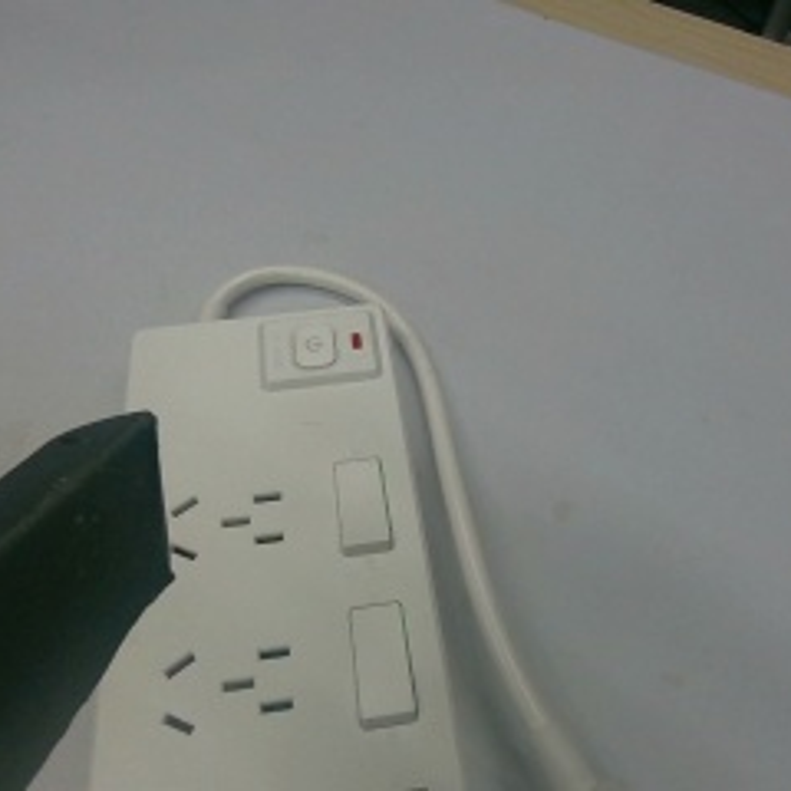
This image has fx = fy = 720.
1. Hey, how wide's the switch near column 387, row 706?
0.013m
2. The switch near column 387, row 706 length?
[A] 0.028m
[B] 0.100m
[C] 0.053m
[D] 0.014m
[A] 0.028m
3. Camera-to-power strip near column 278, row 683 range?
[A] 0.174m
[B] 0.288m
[A] 0.174m
